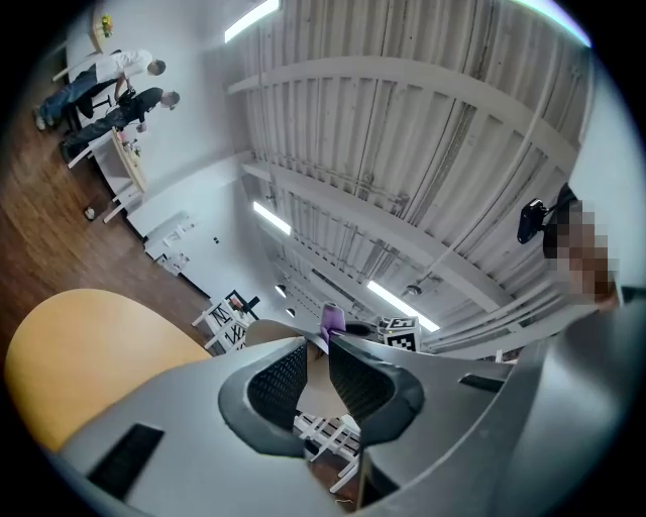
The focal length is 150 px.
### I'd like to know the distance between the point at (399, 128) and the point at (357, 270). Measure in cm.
Roughly 251.0 centimeters.

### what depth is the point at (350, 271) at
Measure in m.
3.310 meters, roughly.

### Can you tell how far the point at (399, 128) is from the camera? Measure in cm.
119.2 centimeters.

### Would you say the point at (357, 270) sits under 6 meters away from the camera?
Yep

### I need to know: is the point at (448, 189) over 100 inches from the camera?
Nope

